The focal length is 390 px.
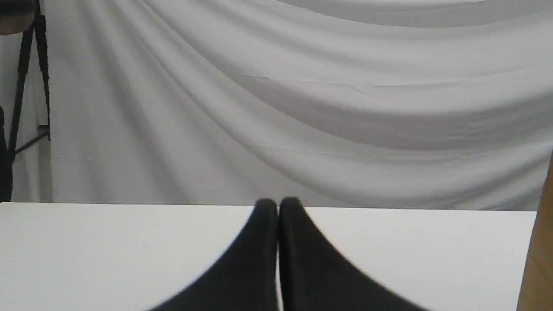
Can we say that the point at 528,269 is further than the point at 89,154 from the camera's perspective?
No

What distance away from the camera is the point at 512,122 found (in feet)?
3.827

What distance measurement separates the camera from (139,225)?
66.2cm

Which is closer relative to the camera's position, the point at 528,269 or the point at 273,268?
the point at 273,268

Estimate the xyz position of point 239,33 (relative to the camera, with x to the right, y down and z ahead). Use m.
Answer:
(-0.097, -0.300, 1.176)

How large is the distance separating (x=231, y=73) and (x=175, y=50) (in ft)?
0.628

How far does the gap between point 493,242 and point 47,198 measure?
152.4 centimetres

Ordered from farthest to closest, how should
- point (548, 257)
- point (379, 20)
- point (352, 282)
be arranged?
point (379, 20) > point (548, 257) > point (352, 282)

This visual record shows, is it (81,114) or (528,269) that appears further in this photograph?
(81,114)

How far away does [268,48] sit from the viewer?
3.855ft

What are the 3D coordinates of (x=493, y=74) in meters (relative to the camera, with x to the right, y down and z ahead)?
(0.637, -0.170, 1.131)

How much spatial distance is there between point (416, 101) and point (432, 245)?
656 mm

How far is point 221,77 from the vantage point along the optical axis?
3.994 feet

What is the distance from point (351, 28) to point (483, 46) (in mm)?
377

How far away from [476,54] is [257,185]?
0.768m

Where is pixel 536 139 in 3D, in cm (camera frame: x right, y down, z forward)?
(80.1, 1.9, 118.6)

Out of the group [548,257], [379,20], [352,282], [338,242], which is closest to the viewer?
[352,282]

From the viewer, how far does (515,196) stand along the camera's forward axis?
1.269m

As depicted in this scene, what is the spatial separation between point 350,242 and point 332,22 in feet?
2.464

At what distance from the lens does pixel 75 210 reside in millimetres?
725

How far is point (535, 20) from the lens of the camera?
110.0 cm

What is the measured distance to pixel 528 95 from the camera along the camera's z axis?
3.730ft

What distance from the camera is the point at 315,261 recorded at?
79 mm
